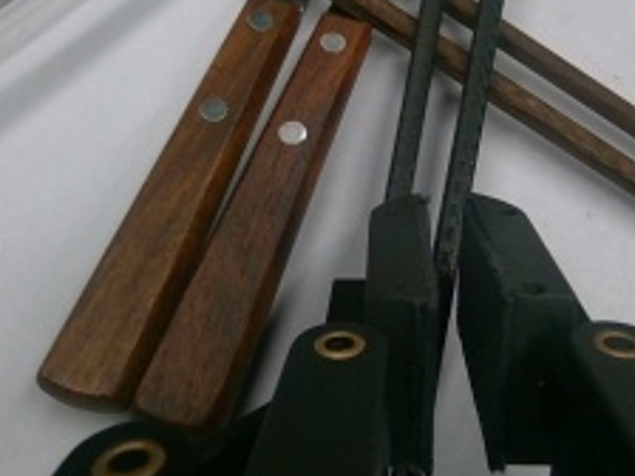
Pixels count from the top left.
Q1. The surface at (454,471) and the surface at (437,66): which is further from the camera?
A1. the surface at (437,66)

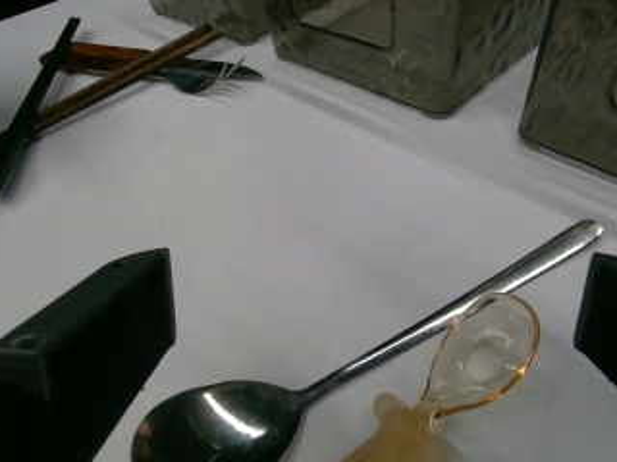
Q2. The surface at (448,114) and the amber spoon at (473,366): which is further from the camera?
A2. the surface at (448,114)

